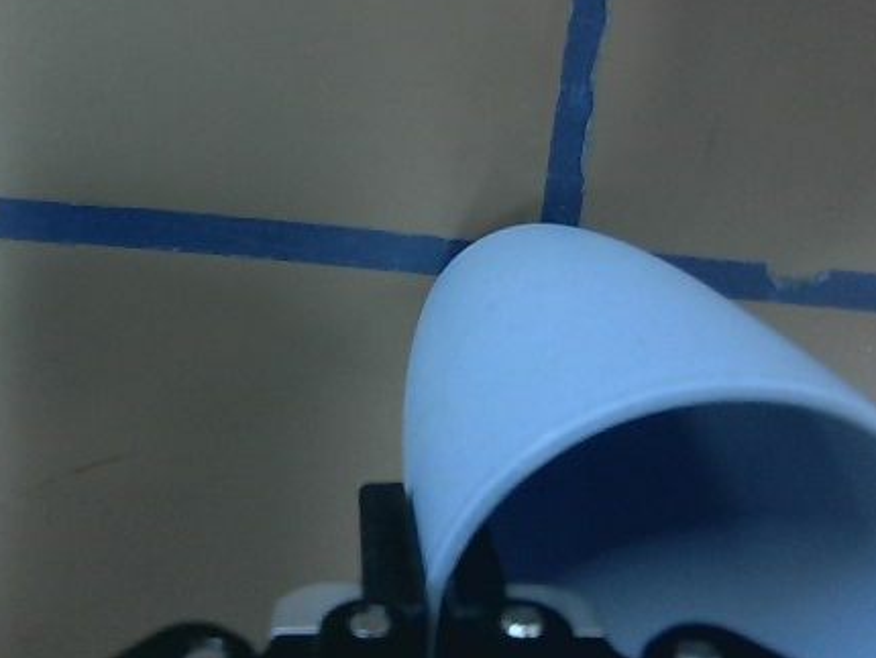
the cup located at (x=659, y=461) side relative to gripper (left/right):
right
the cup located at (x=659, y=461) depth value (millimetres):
205
